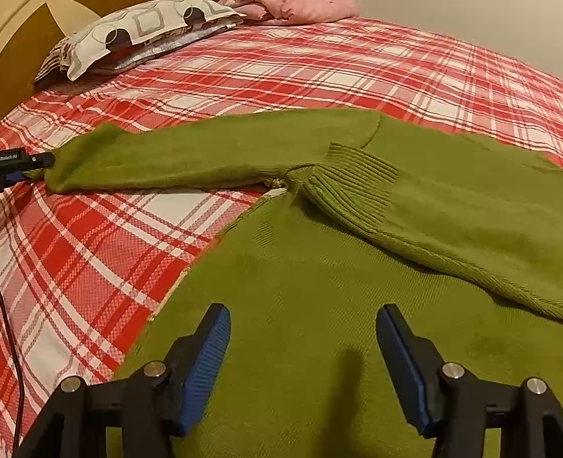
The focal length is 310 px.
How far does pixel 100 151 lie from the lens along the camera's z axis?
0.309m

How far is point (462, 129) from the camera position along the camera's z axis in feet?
1.090

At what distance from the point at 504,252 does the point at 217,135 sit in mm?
287

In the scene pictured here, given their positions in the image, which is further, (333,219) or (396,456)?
(333,219)

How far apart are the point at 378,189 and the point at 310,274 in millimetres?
95

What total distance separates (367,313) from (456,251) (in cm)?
8.1

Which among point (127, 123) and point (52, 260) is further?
point (127, 123)

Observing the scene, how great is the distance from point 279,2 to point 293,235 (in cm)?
105.3

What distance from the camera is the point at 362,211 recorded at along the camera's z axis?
209 mm

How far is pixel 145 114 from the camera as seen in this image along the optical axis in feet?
1.260

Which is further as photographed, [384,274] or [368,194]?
[368,194]

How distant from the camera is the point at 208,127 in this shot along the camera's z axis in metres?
0.321

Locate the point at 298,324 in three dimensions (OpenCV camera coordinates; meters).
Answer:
(0.009, 0.050, 0.155)

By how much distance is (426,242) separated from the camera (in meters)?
0.187

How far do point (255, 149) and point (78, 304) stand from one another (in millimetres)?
206

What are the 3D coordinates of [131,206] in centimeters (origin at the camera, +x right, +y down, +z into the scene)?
(-13.3, -1.9, 24.4)

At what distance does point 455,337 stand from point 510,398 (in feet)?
0.300

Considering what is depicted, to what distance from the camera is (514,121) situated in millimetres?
353

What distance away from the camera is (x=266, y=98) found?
1.303ft

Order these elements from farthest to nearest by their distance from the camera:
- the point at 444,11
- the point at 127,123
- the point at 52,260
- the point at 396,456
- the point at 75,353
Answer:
the point at 444,11, the point at 127,123, the point at 52,260, the point at 75,353, the point at 396,456

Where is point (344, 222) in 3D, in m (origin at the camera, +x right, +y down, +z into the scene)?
(0.043, -0.005, 0.204)

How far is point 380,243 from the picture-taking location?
193 mm

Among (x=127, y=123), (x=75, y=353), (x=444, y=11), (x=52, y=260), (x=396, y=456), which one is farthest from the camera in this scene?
(x=444, y=11)
